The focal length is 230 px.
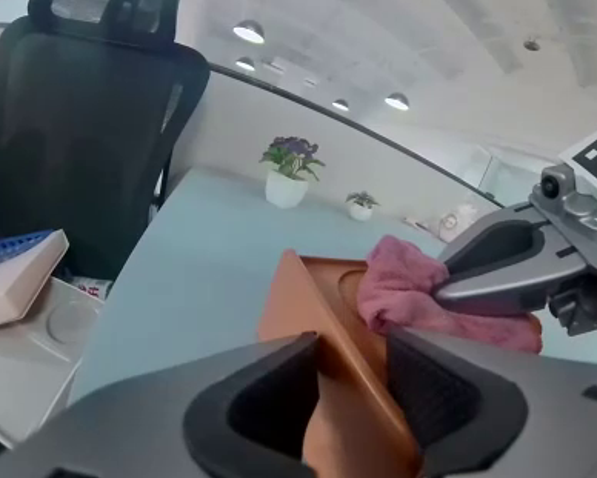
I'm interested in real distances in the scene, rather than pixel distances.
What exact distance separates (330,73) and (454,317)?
19.767 ft

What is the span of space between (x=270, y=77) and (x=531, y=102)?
5.365m

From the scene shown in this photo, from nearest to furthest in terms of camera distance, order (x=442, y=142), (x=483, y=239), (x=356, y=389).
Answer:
(x=356, y=389), (x=483, y=239), (x=442, y=142)

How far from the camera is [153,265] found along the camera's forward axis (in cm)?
22.3

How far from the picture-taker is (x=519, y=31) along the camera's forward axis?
1520 mm

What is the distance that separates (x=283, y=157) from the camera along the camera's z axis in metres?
0.445

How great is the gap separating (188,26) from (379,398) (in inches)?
240.44

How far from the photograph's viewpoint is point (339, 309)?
5.28 inches

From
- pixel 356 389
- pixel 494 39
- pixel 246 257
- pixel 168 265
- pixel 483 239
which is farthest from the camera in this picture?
pixel 494 39

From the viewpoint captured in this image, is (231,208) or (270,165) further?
(270,165)

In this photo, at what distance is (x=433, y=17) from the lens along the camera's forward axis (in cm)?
218.3

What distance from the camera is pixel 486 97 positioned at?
286.2cm

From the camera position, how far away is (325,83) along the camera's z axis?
15.676ft

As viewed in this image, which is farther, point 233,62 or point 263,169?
point 233,62

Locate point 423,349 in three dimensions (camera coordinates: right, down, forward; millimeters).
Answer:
(49, 47, 82)

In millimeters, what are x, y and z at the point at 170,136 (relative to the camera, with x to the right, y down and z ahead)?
(-258, -193, 413)

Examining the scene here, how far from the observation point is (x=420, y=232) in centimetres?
73.6

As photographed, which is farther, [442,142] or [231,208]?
[442,142]

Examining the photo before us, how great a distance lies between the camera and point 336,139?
24.37 inches

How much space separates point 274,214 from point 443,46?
461.0 centimetres

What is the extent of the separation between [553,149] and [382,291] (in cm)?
422.3

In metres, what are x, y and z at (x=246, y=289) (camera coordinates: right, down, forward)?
(-0.054, 0.053, 0.243)

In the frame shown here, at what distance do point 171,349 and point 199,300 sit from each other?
5.6 cm
